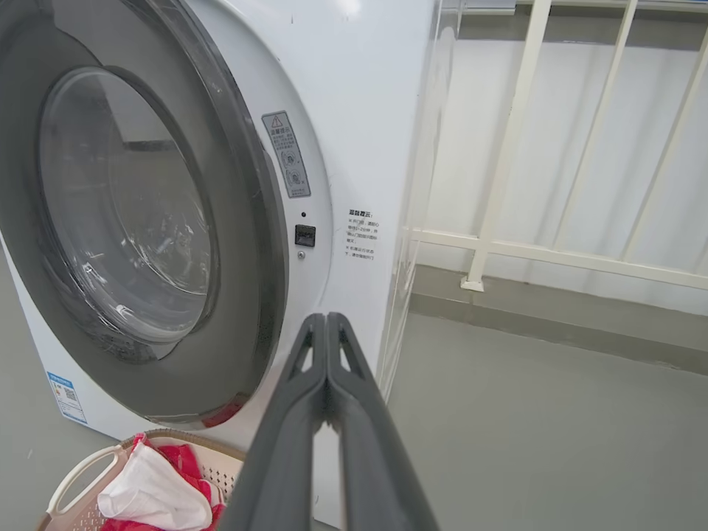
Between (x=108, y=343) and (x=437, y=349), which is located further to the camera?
(x=437, y=349)

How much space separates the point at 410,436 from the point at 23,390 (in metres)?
0.893

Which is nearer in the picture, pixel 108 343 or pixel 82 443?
pixel 108 343

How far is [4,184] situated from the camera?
0.426 metres

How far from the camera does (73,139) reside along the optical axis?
0.428 metres

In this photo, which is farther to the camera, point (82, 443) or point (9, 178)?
point (82, 443)

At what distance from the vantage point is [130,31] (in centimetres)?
29.5

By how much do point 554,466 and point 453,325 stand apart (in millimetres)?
544

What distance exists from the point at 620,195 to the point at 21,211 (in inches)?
59.70

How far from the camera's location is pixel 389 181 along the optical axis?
33.5cm

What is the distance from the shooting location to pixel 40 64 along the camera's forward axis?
0.354 meters

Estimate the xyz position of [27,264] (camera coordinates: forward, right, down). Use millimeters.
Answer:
(462, -469, -4)

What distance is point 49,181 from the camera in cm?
44.3

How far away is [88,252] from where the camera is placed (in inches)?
19.23

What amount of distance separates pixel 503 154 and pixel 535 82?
26.1cm

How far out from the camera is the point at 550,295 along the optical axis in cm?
134.7

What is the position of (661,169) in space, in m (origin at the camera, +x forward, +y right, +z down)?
(1.088, 0.848, -0.266)
